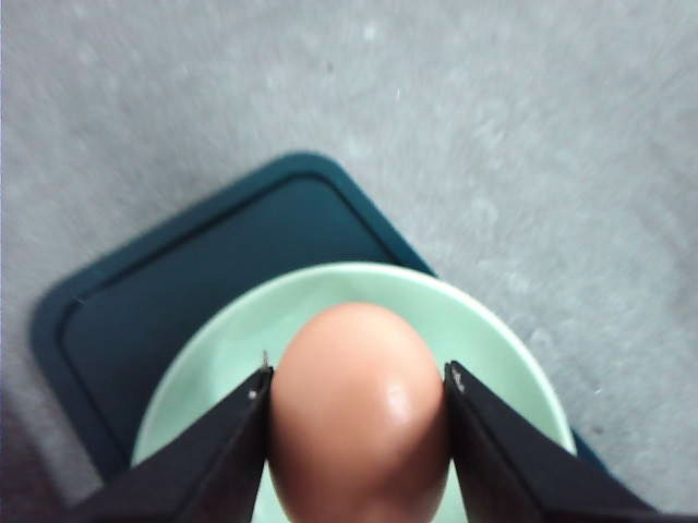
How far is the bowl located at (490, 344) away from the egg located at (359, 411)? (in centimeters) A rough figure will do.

About 10 centimeters

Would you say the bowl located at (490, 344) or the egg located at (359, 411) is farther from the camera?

The bowl

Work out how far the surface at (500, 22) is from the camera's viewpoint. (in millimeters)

About 327 millimeters

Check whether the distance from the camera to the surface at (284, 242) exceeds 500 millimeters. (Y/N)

N

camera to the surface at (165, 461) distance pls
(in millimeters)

About 83 millimeters

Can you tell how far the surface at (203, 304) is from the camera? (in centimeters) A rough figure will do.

About 23 centimeters

